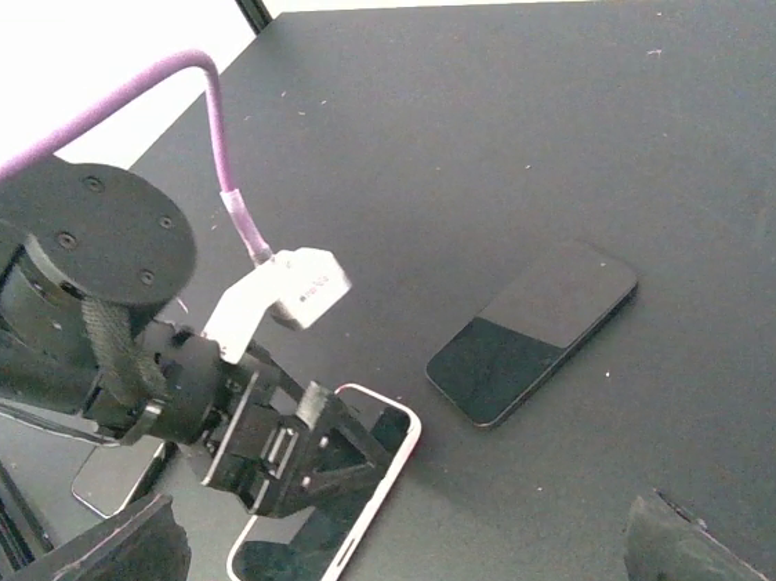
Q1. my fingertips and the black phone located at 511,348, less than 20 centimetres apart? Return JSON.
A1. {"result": false}

